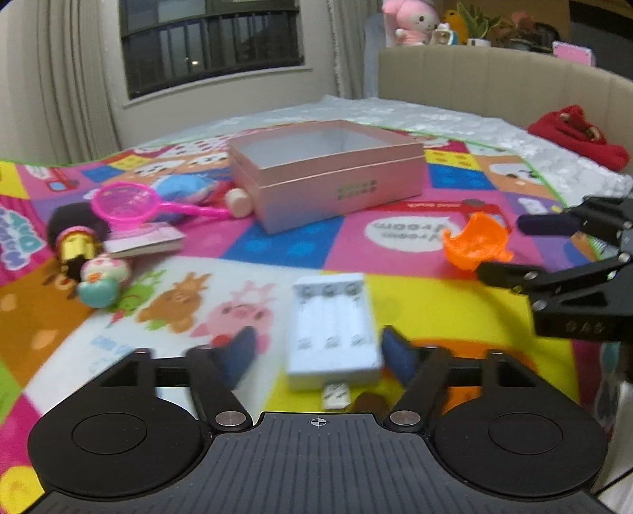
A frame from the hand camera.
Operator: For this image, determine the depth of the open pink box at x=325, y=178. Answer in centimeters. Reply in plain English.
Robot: The open pink box at x=325, y=178 sits 27.8 cm from the camera.
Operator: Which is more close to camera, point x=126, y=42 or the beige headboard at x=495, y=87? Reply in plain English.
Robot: Comparing point x=126, y=42 with the beige headboard at x=495, y=87, the nearer to the camera is the beige headboard at x=495, y=87.
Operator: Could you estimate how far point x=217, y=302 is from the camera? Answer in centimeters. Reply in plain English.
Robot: Point x=217, y=302 is at a depth of 20.8 cm.
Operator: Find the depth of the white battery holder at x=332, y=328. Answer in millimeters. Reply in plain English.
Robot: The white battery holder at x=332, y=328 appears at a camera distance of 151 mm.
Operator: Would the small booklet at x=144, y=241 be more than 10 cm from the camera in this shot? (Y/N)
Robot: Y
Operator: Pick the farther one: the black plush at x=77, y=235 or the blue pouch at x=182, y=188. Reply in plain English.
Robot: Of the pair the black plush at x=77, y=235 and the blue pouch at x=182, y=188, the one farther out is the blue pouch.
